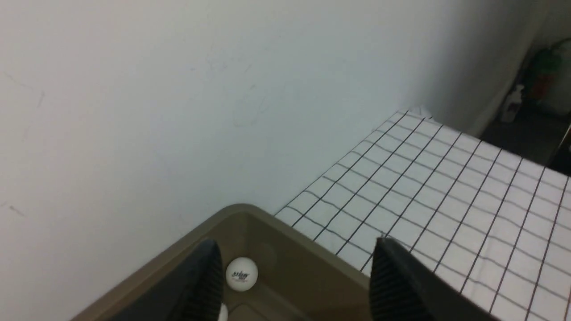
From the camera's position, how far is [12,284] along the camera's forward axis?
12.36 inches

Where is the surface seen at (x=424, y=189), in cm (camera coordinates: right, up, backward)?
(25.1, -4.4, -74.0)

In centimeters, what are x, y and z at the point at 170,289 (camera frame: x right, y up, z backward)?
(-2.5, -2.6, -8.6)

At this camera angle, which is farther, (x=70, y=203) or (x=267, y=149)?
(x=267, y=149)

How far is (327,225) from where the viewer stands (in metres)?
0.638

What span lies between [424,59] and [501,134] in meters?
1.872

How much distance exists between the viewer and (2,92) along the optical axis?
0.248 meters

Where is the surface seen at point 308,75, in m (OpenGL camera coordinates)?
(0.026, 0.113, -0.503)

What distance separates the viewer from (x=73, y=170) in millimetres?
311

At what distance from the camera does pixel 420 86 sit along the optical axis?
890 mm

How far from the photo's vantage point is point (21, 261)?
1.021 feet

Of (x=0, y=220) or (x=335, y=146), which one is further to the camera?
(x=335, y=146)

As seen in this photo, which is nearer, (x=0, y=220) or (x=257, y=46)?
(x=0, y=220)

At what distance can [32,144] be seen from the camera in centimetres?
27.7

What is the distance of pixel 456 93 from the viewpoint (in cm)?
118.3

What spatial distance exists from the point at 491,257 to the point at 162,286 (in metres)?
0.636

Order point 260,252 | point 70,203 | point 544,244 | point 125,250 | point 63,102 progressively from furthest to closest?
point 544,244
point 260,252
point 125,250
point 70,203
point 63,102

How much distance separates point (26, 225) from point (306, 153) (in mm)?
381

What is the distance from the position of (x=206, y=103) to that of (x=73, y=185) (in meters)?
0.138

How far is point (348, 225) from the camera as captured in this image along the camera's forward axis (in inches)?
25.34

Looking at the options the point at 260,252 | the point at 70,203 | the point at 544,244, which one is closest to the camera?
the point at 70,203

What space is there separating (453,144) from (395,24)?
0.299 metres

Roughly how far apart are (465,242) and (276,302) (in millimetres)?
327
